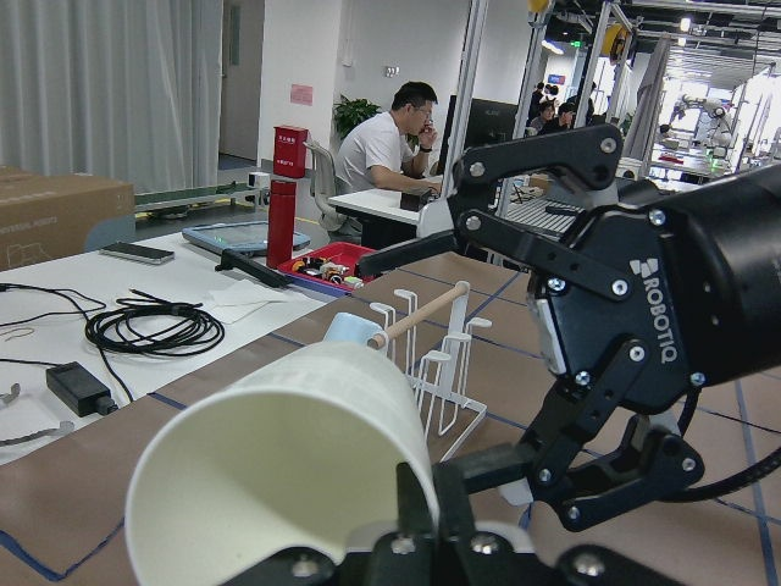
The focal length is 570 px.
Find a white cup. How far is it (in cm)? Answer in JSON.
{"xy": [277, 463], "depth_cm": 20.1}
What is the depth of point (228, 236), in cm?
152.0
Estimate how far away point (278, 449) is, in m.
0.202
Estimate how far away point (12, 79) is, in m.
3.128
